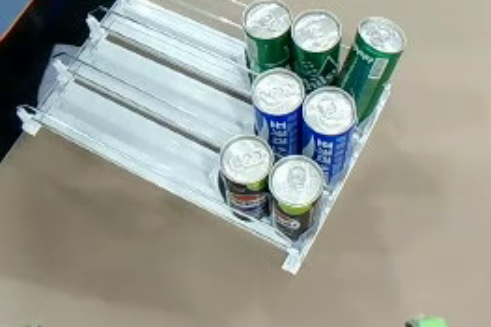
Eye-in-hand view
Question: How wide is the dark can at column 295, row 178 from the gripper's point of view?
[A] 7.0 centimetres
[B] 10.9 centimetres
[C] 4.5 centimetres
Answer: C

